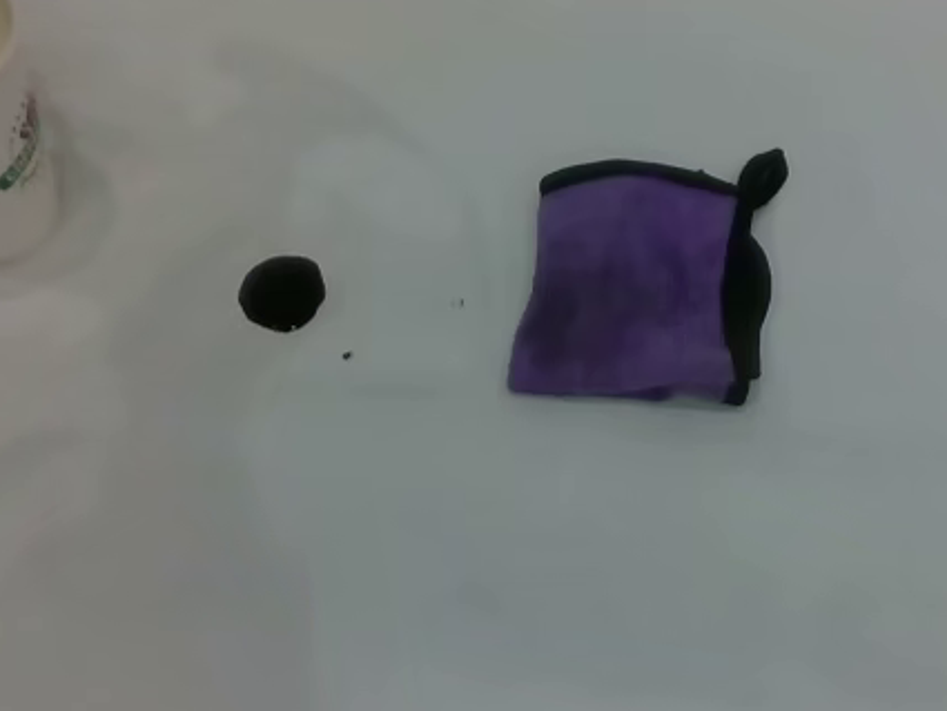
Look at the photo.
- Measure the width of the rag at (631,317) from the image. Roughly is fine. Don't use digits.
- Ten centimetres
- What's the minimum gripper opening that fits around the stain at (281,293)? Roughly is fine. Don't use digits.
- Four centimetres
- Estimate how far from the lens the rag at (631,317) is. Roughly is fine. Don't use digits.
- Fifty-eight centimetres
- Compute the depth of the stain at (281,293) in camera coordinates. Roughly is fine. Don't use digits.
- Sixty-one centimetres
